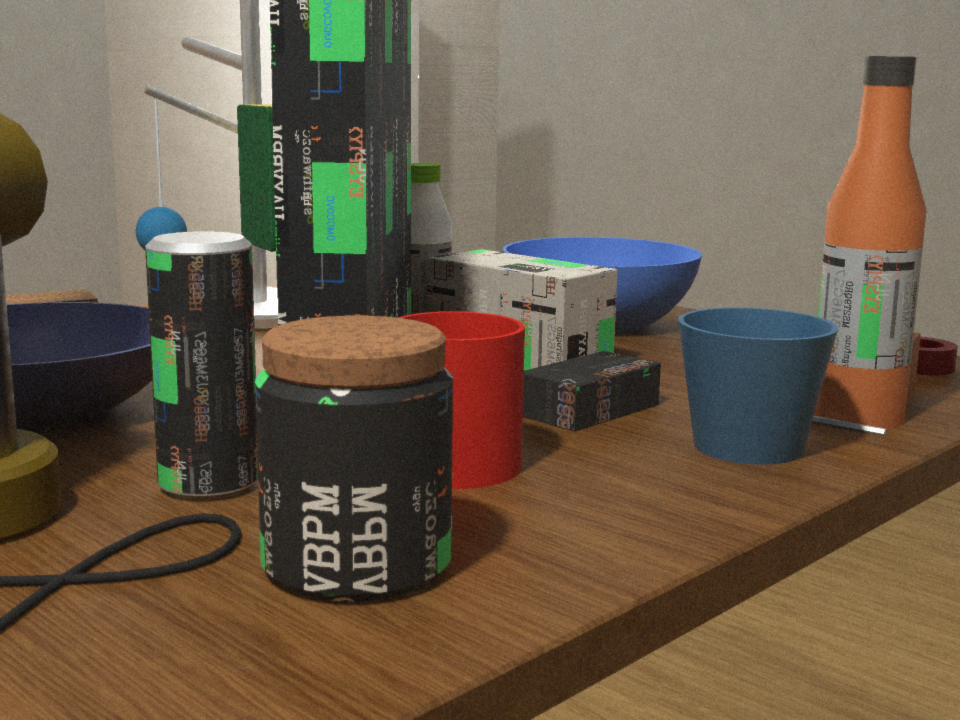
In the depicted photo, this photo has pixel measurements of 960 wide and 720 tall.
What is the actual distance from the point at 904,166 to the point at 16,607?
55.8 centimetres

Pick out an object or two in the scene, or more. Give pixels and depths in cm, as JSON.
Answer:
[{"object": "box", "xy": [533, 296], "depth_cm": 84.6}, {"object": "cup", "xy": [754, 380], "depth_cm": 66.3}]

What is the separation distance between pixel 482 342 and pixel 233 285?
131 millimetres

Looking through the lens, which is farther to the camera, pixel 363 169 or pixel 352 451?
pixel 363 169

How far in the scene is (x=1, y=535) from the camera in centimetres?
55.1

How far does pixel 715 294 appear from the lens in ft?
11.931

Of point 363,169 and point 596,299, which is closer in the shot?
point 363,169

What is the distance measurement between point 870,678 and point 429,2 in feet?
4.615

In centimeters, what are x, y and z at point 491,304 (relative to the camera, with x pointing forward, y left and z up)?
(87.4, -0.9, 4.1)

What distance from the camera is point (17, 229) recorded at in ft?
1.858

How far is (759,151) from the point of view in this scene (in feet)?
11.609

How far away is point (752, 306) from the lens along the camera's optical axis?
3.652m

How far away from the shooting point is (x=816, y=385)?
67.8cm

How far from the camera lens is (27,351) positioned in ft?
2.723

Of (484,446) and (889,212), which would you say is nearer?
(484,446)

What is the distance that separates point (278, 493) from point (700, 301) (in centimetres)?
324.5

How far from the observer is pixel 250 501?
2.012 ft

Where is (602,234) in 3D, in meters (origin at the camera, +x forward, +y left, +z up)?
(3.574, -0.370, 0.379)
